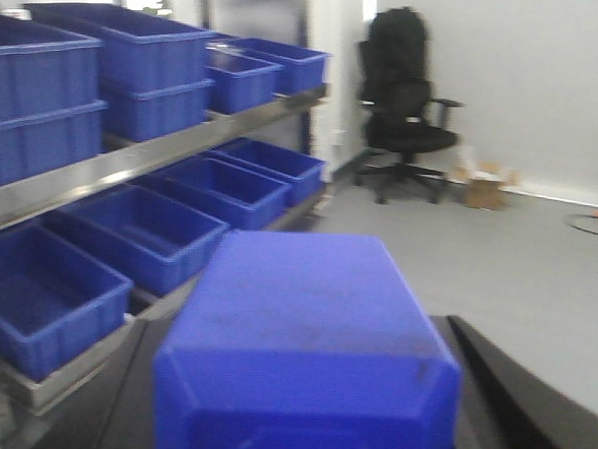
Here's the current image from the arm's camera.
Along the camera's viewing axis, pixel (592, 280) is 2.237m out.
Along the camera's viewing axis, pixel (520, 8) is 2.965m out.
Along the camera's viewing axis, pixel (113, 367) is 0.092m out.
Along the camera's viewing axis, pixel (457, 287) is 2.191m out.
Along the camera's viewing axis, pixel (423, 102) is 3.064m out.
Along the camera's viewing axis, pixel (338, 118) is 3.312m out.
